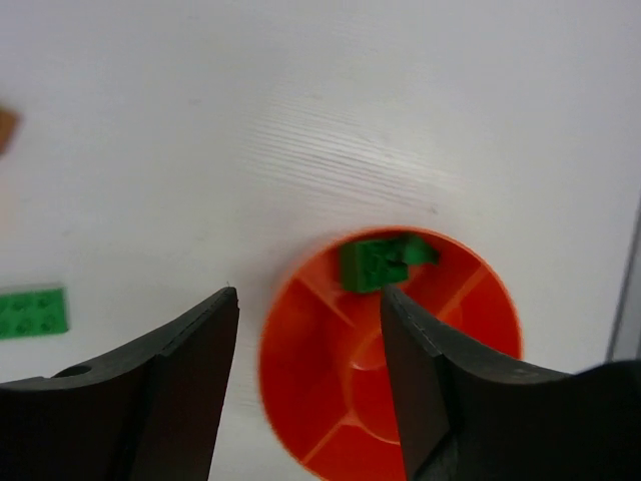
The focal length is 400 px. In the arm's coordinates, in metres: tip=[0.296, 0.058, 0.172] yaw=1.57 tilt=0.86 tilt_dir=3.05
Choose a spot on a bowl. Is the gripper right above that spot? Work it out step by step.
Bowl: at (480, 312)
Spot straight below the gripper: (301, 279)
Error right in the image: about 0.110 m
Error up in the image: about -0.025 m
Image right, in the arm's axes = (cos(yaw), sin(yaw)) = (cos(1.57), sin(1.57)) = (0.001, 1.000)
Image up, in the arm's axes = (-sin(yaw), cos(yaw)) = (-1.000, 0.001)
Move = error right * image right + error up * image up = 0.110 * (0.001, 1.000) + (-0.025) * (-1.000, 0.001) = (0.025, 0.110) m
New position = tip + move = (0.296, 0.058) + (0.025, 0.110) = (0.321, 0.168) m
Distance to move = sqrt(0.025^2 + 0.110^2) = 0.113 m
Lined up (within 0.02 m)? 0.113 >= 0.02, so no
